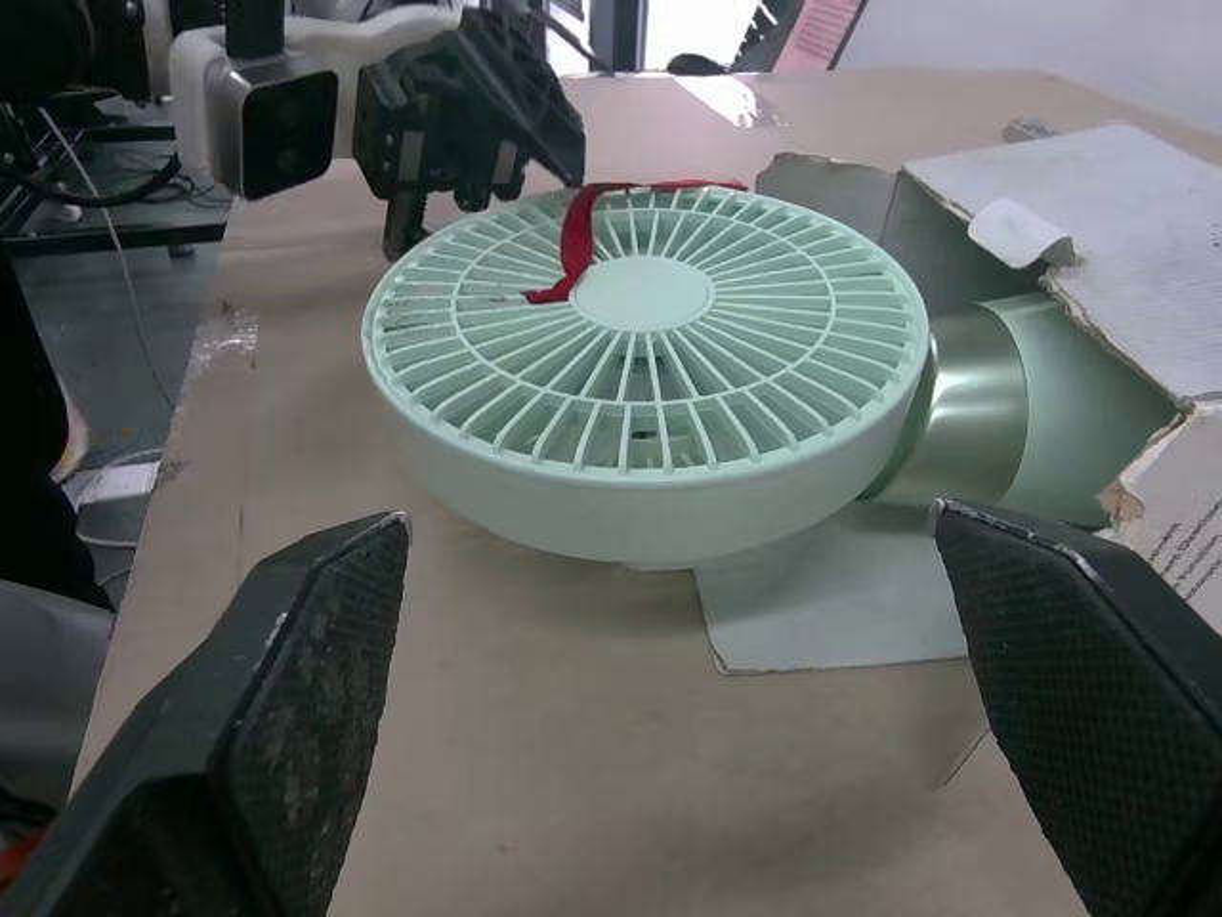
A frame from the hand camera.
Prompt: Guess how far the fan seen at (684, 411) is from the lens.
A. 30.1 centimeters
B. 15.6 centimeters
C. 8.1 centimeters
D. 58.2 centimeters
Response: B

Prompt: How wide should I open the fingers to get around the fan seen at (684, 411)?
A. 19.3 centimeters
B. 12.1 centimeters
Response: B

